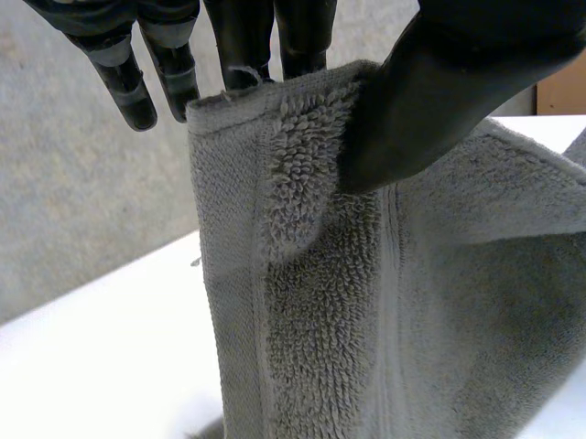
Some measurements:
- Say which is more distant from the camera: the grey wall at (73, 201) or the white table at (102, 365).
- Out of the grey wall at (73, 201) and the white table at (102, 365), the one further from the camera is the grey wall.
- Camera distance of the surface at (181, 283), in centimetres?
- Seen from the camera, the surface at (181, 283) lies at a depth of 56.7 cm.
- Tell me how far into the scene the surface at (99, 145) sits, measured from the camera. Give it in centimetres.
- The distance from the camera to the surface at (99, 145) is 63.7 cm.
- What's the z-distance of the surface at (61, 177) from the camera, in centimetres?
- The distance between the lens and the surface at (61, 177) is 61.9 cm.
